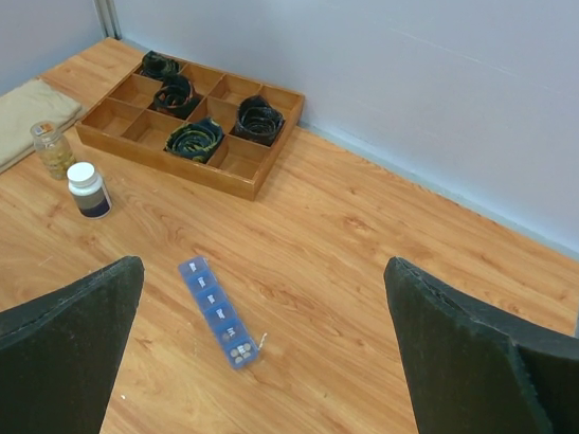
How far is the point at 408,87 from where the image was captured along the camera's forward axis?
2.274 ft

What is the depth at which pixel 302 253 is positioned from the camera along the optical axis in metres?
0.653

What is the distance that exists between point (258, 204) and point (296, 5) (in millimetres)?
348

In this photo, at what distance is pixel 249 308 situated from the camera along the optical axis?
588 mm

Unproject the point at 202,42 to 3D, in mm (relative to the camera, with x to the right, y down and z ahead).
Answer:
(-187, -374, 874)

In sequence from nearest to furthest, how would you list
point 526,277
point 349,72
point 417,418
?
1. point 417,418
2. point 526,277
3. point 349,72

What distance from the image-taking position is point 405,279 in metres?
0.129

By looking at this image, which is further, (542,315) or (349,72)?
(349,72)

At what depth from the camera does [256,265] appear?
63.2 cm

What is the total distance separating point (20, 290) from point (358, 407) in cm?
49.1

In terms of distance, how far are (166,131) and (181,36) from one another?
10.39 inches

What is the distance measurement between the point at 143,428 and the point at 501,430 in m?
0.507

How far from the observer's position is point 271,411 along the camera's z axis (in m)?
0.509

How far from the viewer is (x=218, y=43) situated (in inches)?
33.56

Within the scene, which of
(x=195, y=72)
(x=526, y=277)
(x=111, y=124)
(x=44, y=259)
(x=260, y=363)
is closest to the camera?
(x=260, y=363)

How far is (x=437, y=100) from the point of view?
0.679m

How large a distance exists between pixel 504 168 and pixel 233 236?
1.532 feet

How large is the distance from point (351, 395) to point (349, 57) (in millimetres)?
539

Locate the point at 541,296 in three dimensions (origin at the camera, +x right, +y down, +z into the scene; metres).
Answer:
(0.392, 0.124, 0.645)

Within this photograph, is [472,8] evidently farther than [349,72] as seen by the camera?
No

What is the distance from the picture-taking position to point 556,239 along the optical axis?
726 mm

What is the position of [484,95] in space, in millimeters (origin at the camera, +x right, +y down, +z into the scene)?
(300, -187, 636)

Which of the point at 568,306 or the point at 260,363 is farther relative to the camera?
the point at 568,306
